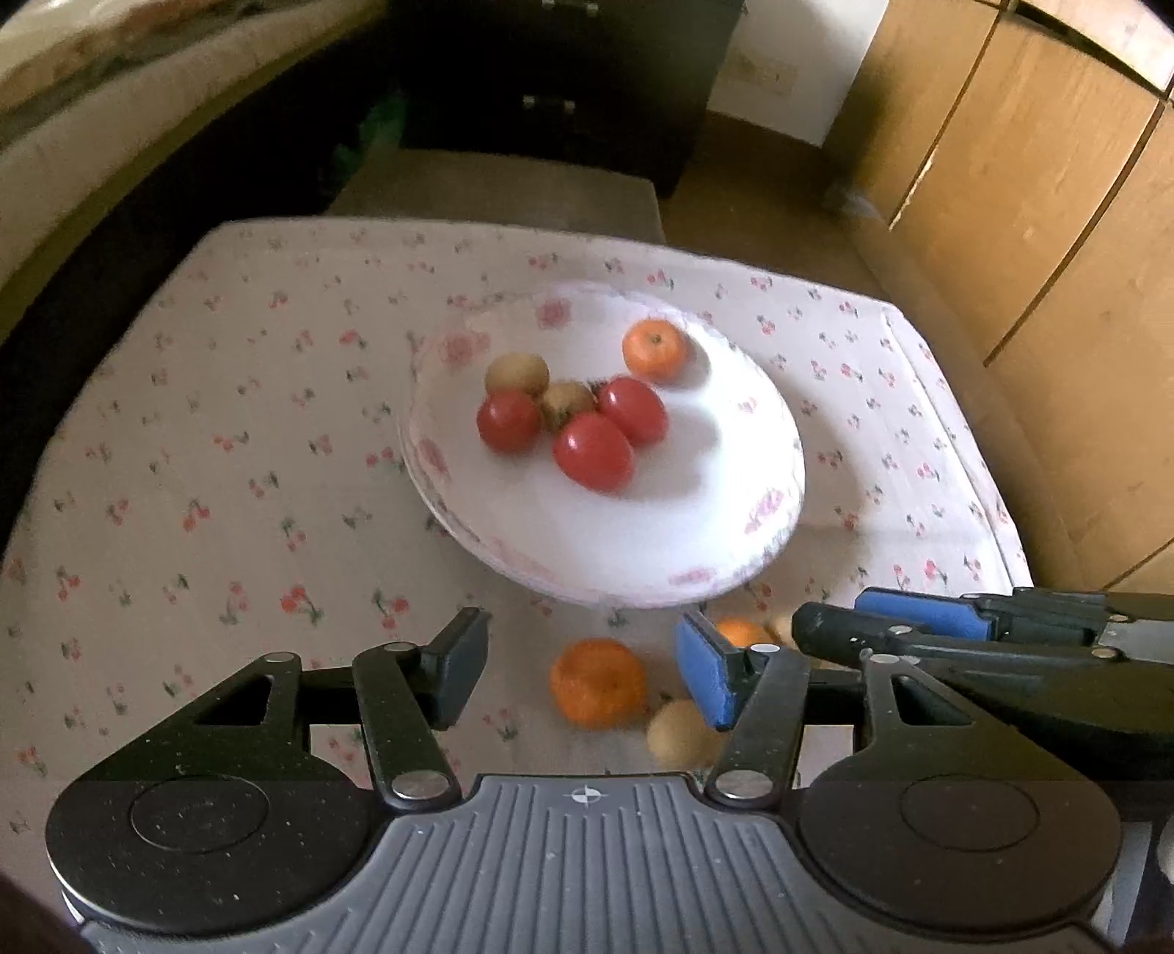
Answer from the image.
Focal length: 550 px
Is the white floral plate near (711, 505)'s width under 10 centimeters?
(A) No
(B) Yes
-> (A) No
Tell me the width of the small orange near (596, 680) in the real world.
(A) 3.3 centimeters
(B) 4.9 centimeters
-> (A) 3.3 centimeters
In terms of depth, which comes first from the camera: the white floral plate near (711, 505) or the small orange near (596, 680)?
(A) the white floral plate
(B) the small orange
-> (B) the small orange
